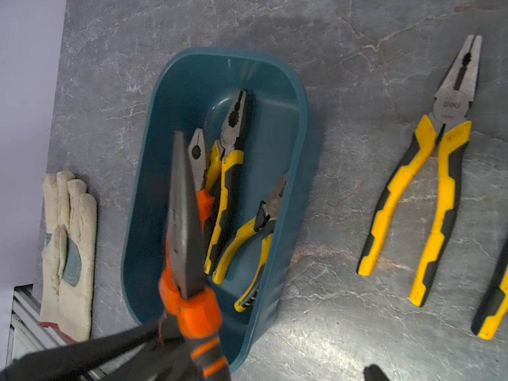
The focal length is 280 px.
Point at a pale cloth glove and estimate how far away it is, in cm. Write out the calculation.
Location: (69, 252)
Edges: (67, 335), (69, 172)
Span in the image = √((69 − 67)² + (335 − 172)²) = 163 px
Real span ≈ 24.4 cm
Depth = focal length × real span ÷ span in the image = 280 × 24.4 ÷ 163 = 41.9 cm
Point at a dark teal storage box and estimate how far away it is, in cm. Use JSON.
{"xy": [200, 81], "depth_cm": 26.7}
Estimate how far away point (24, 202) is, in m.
0.530
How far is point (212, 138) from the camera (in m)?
0.301
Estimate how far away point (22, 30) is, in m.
0.457
